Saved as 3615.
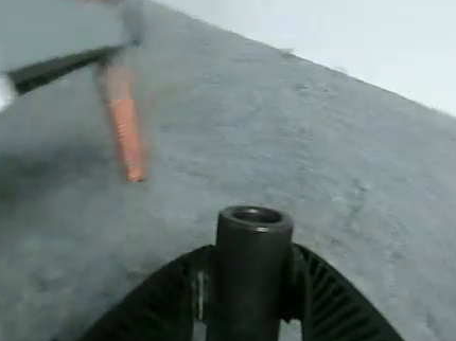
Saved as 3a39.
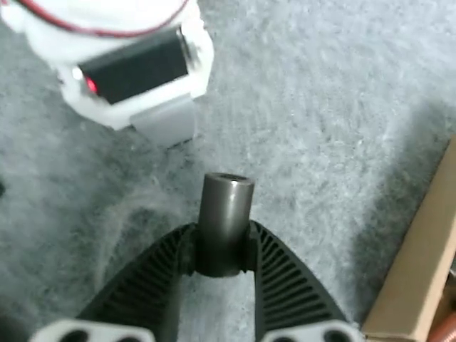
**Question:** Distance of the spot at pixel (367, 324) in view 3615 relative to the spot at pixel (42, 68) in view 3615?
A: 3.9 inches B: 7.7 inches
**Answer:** A

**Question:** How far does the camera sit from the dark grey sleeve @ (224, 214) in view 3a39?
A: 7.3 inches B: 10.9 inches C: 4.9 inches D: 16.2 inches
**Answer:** C

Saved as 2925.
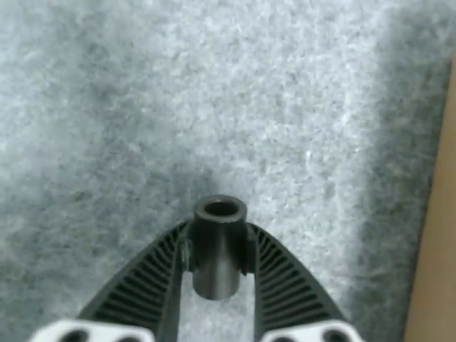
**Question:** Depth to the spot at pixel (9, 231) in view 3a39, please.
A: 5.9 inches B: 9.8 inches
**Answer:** A

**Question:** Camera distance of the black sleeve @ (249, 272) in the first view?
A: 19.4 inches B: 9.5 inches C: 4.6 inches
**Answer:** C

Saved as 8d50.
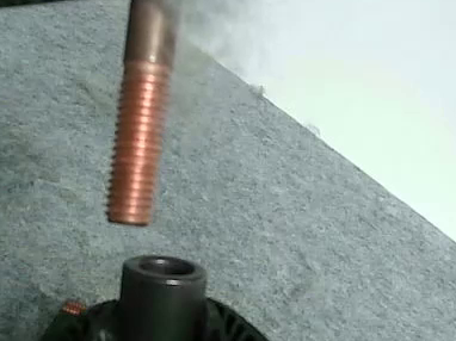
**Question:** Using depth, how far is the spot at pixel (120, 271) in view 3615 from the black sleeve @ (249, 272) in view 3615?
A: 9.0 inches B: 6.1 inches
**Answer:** B

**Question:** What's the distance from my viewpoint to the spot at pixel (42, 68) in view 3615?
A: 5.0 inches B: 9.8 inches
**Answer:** A

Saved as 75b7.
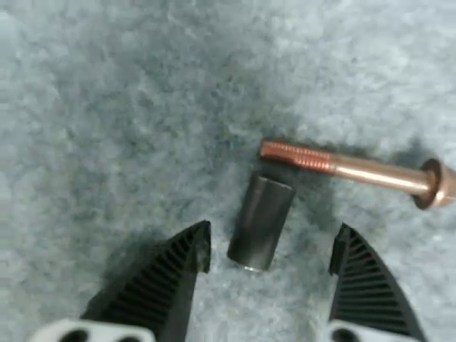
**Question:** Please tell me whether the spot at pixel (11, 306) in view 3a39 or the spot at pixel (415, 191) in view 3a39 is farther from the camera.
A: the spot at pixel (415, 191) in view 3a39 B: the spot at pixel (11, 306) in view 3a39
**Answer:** A

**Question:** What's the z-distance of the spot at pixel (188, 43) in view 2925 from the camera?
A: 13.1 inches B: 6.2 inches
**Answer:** B

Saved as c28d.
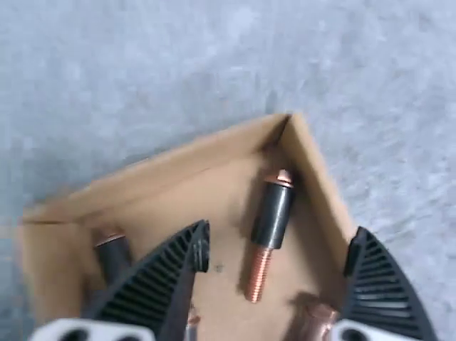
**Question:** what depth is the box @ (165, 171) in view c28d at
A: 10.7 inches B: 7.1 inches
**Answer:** B

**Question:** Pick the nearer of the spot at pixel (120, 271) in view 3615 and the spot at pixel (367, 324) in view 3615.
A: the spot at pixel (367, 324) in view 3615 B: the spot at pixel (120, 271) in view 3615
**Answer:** A

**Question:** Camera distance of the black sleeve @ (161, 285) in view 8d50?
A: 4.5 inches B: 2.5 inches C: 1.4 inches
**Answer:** A

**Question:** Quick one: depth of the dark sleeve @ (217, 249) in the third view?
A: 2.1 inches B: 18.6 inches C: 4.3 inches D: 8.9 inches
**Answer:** C

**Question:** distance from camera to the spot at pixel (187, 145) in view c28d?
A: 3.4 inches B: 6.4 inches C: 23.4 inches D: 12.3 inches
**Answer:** B

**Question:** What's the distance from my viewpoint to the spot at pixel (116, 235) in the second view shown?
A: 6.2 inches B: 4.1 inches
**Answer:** A

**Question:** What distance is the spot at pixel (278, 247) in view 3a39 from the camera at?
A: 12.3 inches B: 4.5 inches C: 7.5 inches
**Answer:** B

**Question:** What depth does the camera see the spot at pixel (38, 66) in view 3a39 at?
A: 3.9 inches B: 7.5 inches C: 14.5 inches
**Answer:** B

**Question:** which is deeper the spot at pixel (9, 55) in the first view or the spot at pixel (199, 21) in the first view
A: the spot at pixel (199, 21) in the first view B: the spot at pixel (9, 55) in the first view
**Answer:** A

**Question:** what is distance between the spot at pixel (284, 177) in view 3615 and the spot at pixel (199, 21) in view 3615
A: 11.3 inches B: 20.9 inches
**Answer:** A

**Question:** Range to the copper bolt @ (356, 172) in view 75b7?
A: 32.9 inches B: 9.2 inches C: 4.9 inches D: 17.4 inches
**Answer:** C

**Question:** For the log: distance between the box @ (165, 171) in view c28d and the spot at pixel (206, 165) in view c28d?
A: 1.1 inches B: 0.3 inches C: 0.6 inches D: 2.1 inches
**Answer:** A

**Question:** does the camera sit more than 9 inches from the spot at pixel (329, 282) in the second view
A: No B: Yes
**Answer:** A

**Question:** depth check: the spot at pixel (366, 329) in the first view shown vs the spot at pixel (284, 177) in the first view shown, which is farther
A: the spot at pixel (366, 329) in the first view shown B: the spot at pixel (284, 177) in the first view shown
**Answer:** B

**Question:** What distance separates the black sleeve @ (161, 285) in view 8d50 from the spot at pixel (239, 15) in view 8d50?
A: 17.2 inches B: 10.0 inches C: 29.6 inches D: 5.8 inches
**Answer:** A

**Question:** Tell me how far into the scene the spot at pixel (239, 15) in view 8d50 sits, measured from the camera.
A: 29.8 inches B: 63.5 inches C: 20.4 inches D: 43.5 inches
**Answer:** C

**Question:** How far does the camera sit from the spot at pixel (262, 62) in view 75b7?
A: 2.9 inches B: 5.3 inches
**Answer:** B

